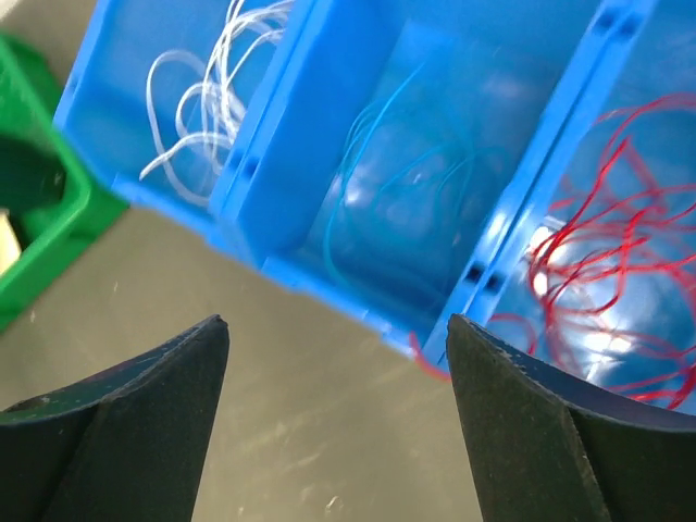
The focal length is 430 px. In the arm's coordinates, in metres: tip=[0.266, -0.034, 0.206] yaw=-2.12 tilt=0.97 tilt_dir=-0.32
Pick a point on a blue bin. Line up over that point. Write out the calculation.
Blue bin: pixel (646, 62)
Going straight down, the gripper lands at: (413, 305)
Gap right in the image ~ 0.146 m
Gap up in the image ~ 0.149 m
Image right, in the arm's axes = (cos(yaw), sin(yaw)) = (cos(-2.12), sin(-2.12)) = (-0.522, -0.853)
Image up, in the arm's axes = (-sin(yaw), cos(yaw)) = (0.853, -0.522)
Move = gap right * image right + gap up * image up = 0.146 * (-0.522, -0.853) + 0.149 * (0.853, -0.522) = (0.051, -0.202) m
Target = tip + move = (0.266, -0.034) + (0.051, -0.202) = (0.317, -0.236) m
Length of the move = sqrt(0.051**2 + (-0.202)**2) = 0.208 m
Already lined up (within 0.02 m)? 0.208 >= 0.02, so no
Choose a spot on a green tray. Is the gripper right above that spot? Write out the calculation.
Green tray: pixel (59, 231)
Going straight down, the gripper lands at: (413, 305)
Gap right in the image ~ -0.289 m
Gap up in the image ~ 0.058 m
Image right, in the arm's axes = (cos(yaw), sin(yaw)) = (cos(-2.12), sin(-2.12)) = (-0.522, -0.853)
Image up, in the arm's axes = (-sin(yaw), cos(yaw)) = (0.853, -0.522)
Move = gap right * image right + gap up * image up = -0.289 * (-0.522, -0.853) + 0.058 * (0.853, -0.522) = (0.200, 0.216) m
Target = tip + move = (0.266, -0.034) + (0.200, 0.216) = (0.466, 0.182) m
Length of the move = sqrt(0.200**2 + 0.216**2) = 0.294 m
Lined up (within 0.02 m)? 0.294 >= 0.02, so no
